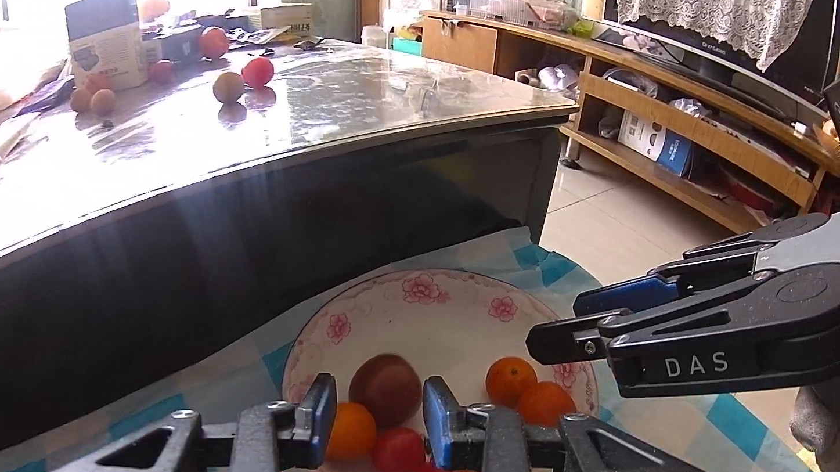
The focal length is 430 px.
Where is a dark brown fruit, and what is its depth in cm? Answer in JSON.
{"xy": [385, 388], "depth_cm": 22.1}
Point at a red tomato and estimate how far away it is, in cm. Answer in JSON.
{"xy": [398, 452], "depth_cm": 20.6}
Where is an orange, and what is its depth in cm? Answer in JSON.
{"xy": [349, 430], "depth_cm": 20.4}
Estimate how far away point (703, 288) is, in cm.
15.5
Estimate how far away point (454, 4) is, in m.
1.411
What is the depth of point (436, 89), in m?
0.305
